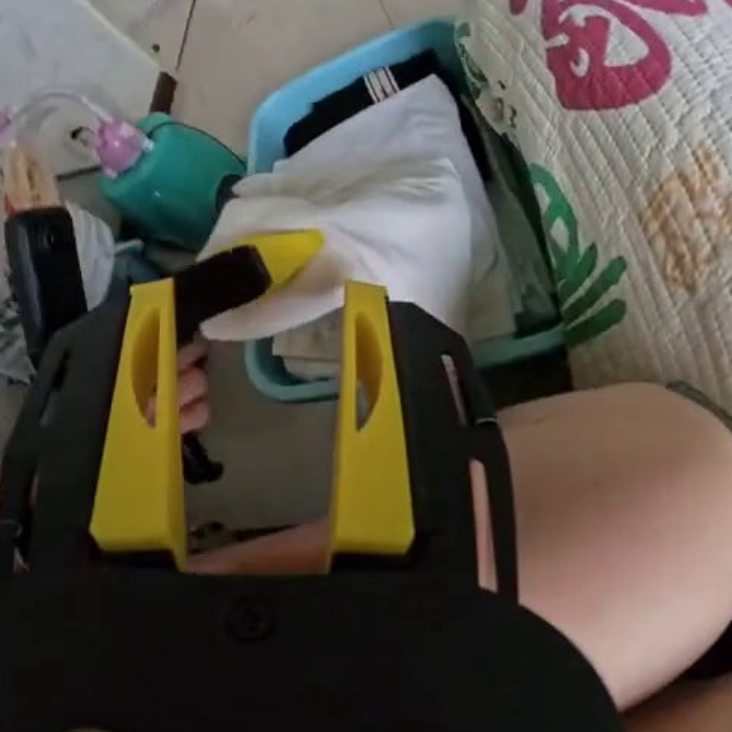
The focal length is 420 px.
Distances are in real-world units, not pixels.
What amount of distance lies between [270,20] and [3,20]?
1086mm

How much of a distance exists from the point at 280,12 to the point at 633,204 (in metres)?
1.818

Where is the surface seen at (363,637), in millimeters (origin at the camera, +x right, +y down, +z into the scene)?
(2, 35, 50)

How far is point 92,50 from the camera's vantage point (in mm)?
1078

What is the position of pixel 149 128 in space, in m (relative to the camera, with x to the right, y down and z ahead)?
(-0.582, -0.661, 0.948)

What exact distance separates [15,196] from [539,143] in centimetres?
85.5

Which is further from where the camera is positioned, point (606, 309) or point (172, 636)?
point (606, 309)

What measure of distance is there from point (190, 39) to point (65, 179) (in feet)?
4.204

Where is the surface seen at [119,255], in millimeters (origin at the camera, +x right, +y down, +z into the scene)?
(-564, -249, 840)

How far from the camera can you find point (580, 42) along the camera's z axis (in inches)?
10.16

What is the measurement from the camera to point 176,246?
1136 millimetres

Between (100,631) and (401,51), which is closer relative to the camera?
(100,631)

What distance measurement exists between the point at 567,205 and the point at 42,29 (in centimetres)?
169.5

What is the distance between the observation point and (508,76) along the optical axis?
13.70 inches

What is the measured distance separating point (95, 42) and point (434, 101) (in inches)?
58.96

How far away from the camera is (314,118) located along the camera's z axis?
2.492ft

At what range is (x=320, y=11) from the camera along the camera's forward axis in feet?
4.150

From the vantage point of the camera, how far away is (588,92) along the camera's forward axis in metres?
0.271

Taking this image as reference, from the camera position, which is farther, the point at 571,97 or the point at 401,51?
the point at 401,51

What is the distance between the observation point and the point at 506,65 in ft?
1.130

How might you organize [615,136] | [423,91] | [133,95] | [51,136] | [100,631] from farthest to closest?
[133,95] → [51,136] → [423,91] → [615,136] → [100,631]

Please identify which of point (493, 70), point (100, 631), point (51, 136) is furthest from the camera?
point (51, 136)

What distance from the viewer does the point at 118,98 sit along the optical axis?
120.9 centimetres
